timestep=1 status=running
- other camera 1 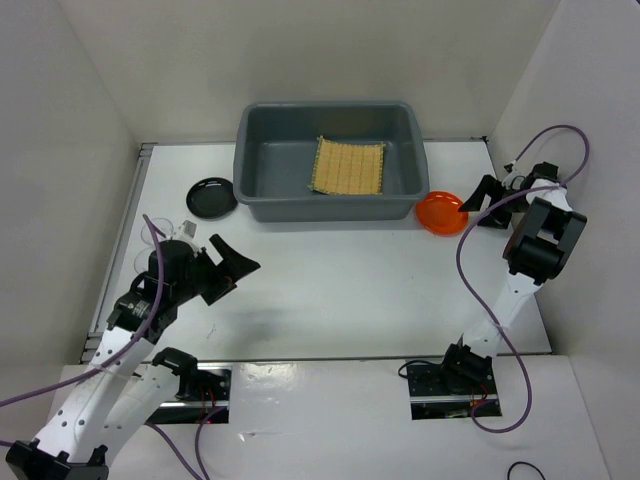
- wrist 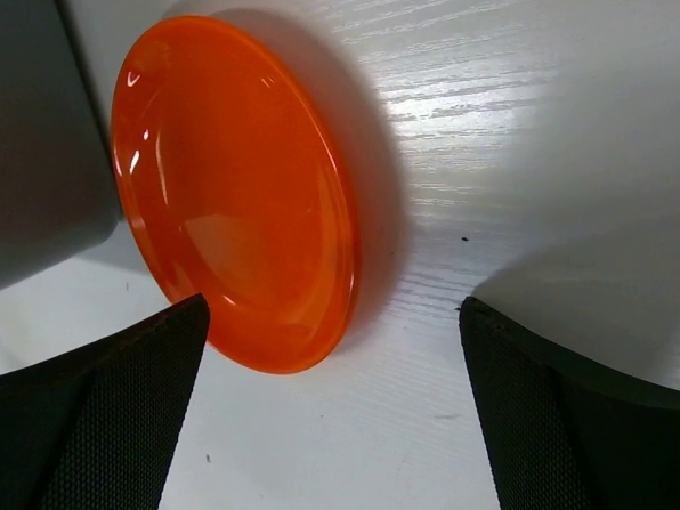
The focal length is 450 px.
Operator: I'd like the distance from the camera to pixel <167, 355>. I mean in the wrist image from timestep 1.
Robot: 12.0 centimetres
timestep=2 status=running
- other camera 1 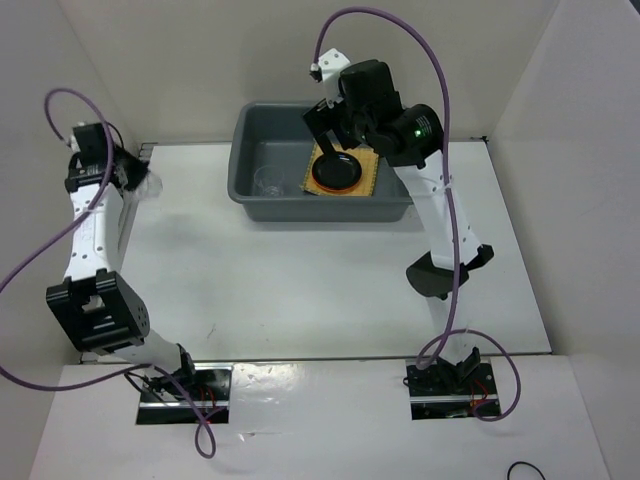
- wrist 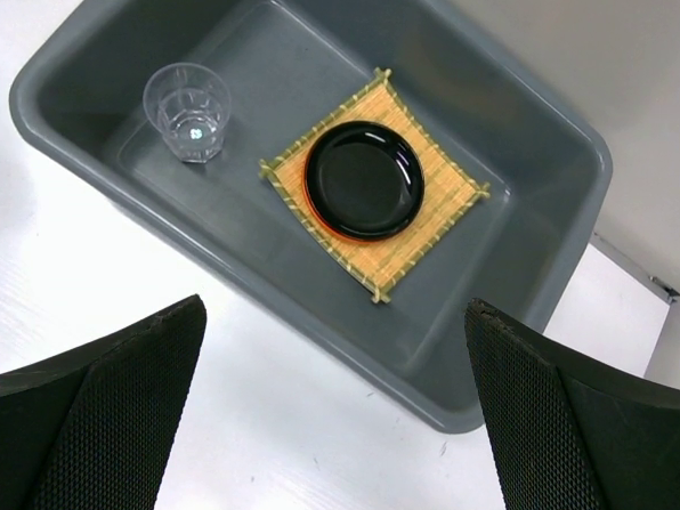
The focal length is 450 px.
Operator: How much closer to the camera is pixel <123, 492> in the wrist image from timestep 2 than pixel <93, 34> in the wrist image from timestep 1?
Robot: 12.4 centimetres
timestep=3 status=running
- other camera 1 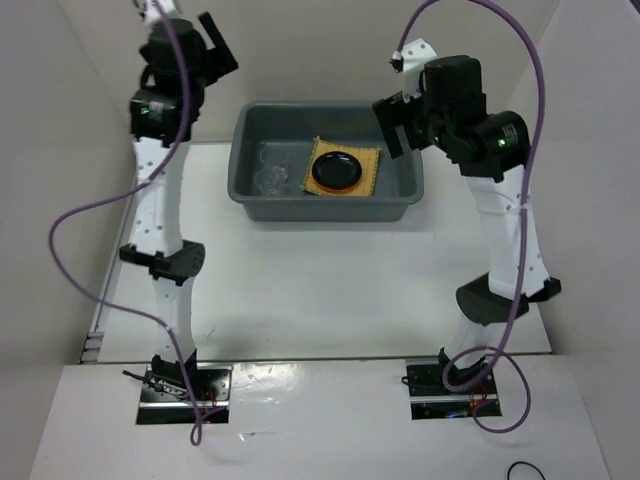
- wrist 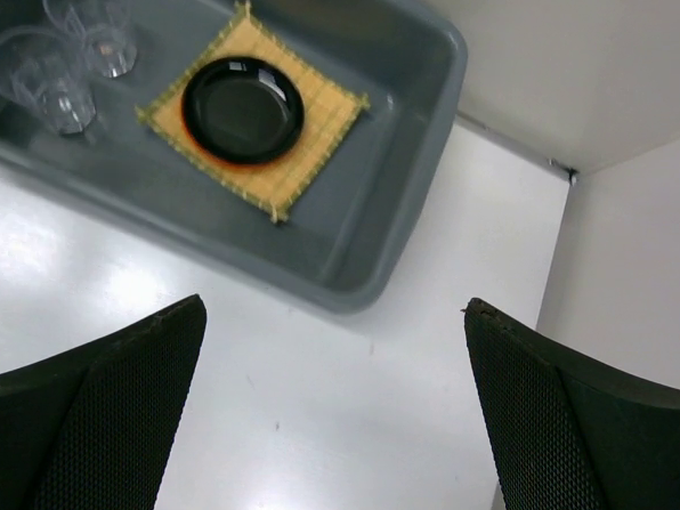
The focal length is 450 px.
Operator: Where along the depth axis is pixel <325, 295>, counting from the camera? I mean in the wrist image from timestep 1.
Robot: 17.6 centimetres
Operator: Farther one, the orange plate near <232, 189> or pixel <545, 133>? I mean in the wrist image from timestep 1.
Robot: the orange plate near <232, 189>
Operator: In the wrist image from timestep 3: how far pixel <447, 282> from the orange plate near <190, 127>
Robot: 39.8 centimetres
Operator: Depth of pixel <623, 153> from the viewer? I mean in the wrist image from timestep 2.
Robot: 51.1 centimetres
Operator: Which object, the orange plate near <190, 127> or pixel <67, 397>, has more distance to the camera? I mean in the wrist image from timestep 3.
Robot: the orange plate near <190, 127>
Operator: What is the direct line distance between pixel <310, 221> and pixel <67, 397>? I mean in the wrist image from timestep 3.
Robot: 51.4 centimetres
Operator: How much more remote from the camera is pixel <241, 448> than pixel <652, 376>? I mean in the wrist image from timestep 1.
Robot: 17.6 centimetres
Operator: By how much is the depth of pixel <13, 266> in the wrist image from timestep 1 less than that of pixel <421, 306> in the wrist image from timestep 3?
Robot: 39.5 centimetres
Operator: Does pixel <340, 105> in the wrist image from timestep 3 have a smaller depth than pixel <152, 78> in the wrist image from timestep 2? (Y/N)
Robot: N
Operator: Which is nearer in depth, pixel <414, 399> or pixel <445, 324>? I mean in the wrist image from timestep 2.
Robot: pixel <414, 399>
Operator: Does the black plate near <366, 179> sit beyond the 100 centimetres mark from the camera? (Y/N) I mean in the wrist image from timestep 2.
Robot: N
